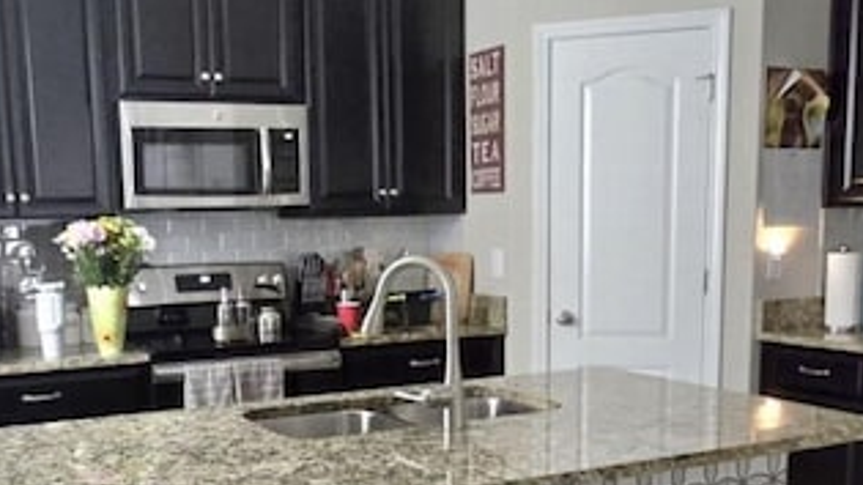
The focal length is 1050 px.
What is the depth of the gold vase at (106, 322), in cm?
391.4
